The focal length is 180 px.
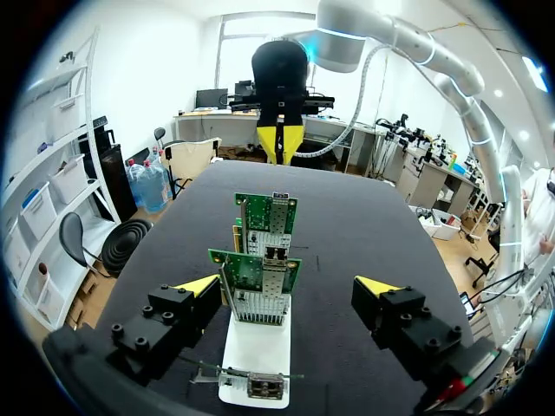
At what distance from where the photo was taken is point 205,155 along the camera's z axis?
4.141 ft

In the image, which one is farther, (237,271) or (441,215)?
(441,215)

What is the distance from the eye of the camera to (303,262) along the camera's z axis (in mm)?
306

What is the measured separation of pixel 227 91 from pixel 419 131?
9.151 ft

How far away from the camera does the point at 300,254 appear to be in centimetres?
32.1

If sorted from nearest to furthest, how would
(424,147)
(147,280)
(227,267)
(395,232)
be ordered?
1. (227,267)
2. (147,280)
3. (395,232)
4. (424,147)

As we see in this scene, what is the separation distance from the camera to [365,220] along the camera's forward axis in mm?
425

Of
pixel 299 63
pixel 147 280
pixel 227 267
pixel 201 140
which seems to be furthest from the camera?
pixel 201 140

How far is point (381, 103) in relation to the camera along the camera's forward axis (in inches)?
88.19

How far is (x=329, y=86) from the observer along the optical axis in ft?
7.368

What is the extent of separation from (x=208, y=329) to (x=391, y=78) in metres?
3.359

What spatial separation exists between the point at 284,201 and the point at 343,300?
0.187 meters

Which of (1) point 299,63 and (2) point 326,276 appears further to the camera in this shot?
(2) point 326,276

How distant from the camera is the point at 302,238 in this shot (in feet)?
1.162

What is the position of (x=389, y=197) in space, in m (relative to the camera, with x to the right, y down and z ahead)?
(0.347, -0.050, 0.541)

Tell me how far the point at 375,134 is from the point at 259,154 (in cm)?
181.5

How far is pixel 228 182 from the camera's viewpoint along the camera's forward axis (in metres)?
0.500

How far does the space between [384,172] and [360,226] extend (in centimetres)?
224.4

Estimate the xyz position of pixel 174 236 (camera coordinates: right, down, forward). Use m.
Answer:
(-0.220, 0.048, 0.311)

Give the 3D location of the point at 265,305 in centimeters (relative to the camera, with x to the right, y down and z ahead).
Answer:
(-1.9, 8.7, 15.4)

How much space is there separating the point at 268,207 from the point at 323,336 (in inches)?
7.34

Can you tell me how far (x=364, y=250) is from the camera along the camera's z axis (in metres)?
0.342

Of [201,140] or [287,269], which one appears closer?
[287,269]
